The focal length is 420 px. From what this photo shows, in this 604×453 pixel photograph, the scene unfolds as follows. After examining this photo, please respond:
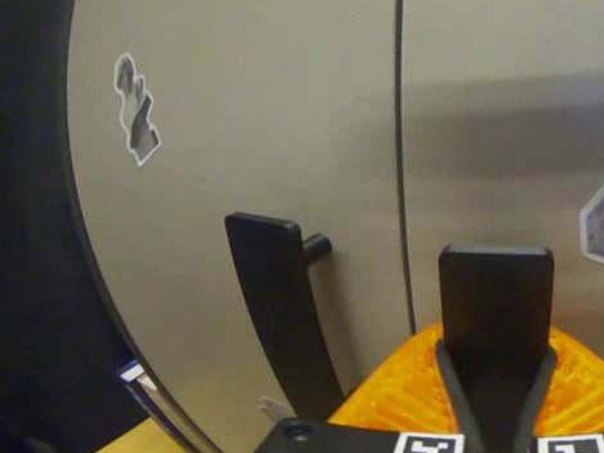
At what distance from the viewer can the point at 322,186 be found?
5.74 inches

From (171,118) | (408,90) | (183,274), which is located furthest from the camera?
(183,274)

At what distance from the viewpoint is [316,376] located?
14.7 cm

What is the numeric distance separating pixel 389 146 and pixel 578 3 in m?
0.08

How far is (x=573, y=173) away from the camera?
0.10 m

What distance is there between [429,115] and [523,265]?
0.06 m

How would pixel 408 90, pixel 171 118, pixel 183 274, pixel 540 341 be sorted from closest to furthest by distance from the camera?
pixel 540 341 < pixel 408 90 < pixel 171 118 < pixel 183 274

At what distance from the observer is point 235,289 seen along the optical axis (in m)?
0.20

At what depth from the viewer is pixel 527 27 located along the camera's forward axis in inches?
3.52

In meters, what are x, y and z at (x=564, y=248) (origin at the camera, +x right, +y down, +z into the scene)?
(0.078, 0.010, 0.108)

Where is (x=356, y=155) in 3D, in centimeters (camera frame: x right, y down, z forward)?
(1.8, -2.6, 13.3)

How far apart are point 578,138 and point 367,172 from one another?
0.07m

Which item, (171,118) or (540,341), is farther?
(171,118)

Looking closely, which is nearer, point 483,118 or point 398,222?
point 483,118

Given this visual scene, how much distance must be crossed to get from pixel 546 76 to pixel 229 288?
0.17m

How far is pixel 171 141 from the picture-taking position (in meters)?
0.19

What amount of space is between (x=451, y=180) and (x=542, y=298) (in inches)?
1.96

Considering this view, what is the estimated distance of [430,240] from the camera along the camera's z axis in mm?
131

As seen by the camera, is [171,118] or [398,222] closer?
[398,222]

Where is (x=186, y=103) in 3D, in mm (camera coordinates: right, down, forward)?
(-55, -55, 175)

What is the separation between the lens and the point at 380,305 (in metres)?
0.15

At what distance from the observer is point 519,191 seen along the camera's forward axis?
109 millimetres
